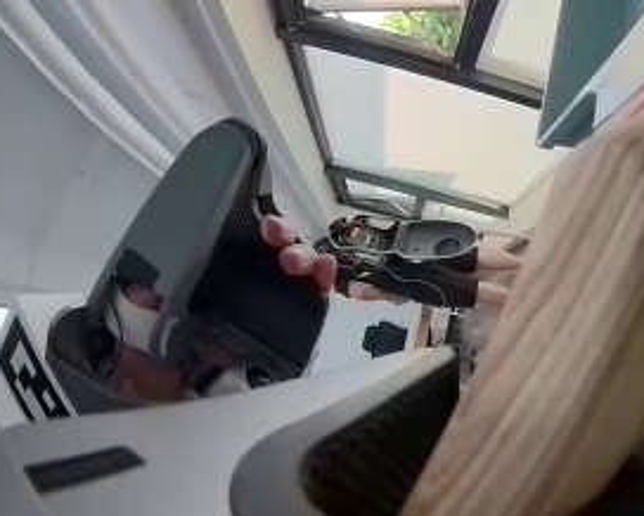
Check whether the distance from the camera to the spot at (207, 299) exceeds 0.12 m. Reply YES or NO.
YES

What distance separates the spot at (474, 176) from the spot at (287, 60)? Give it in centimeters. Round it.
About 157 cm, straight-line.

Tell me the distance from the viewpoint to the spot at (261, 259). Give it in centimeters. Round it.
Approximately 19 cm.

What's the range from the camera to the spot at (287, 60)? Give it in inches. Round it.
That's 70 in.

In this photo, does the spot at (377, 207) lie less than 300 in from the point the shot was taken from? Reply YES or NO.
YES

